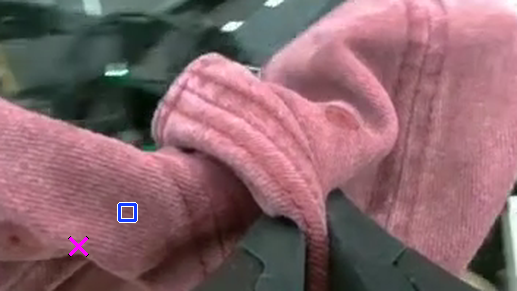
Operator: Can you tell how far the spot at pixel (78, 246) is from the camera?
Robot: 3.8 in.
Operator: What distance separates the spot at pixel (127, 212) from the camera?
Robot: 3.8 in.
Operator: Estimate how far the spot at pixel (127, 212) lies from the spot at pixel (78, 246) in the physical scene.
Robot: 0.5 in.
